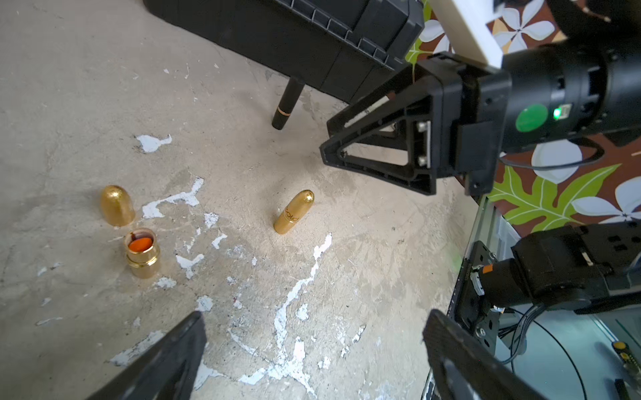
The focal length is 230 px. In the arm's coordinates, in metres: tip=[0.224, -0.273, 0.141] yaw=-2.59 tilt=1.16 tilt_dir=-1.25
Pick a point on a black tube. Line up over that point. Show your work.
Black tube: pixel (294, 85)
Going straight down, the gripper lands at: (244, 346)
Gap right in the image: about -0.006 m (measured parallel to the ground, though from here the point appears right of the landing spot)
Gap up in the image: about 0.258 m
Image right, in the arm's axes = (cos(yaw), sin(yaw)) = (cos(-2.59), sin(-2.59)) = (-0.852, -0.524)
Image up, in the arm's axes = (-sin(yaw), cos(yaw)) = (0.524, -0.852)
Move = gap right * image right + gap up * image up = -0.006 * (-0.852, -0.524) + 0.258 * (0.524, -0.852) = (0.140, -0.217) m
New position = tip + move = (0.224, -0.273) + (0.140, -0.217) = (0.364, -0.490) m
Distance to move = sqrt(0.140^2 + (-0.217)^2) = 0.258 m
Already lined up (within 0.02 m)? 0.258 >= 0.02, so no
